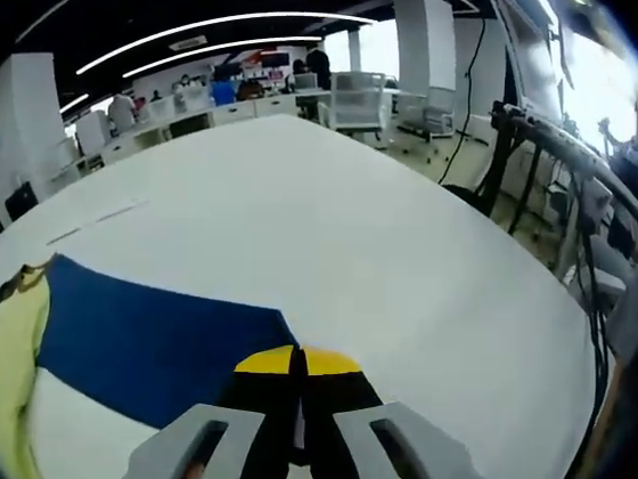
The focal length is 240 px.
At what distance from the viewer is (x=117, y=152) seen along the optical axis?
1.53m

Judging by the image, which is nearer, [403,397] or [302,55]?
[403,397]

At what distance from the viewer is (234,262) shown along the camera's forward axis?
0.689ft

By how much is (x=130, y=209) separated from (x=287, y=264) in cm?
33.0

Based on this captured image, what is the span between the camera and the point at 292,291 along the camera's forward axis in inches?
7.15

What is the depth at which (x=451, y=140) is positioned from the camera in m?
3.22

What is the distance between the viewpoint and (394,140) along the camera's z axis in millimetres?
3040

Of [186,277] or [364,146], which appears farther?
[364,146]

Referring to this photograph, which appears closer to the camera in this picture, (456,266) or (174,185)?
(456,266)

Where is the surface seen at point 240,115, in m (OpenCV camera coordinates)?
(-0.686, -1.127, 1.900)

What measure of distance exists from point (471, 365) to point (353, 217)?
185 millimetres

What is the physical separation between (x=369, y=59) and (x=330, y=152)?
664.6cm

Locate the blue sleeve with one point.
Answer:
(156,339)

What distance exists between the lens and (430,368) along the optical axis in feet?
0.40

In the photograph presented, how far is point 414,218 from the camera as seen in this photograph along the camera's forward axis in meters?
0.25

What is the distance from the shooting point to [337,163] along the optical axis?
389mm

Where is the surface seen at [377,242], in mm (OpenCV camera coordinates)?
(55, 3, 222)

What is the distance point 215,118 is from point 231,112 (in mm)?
153
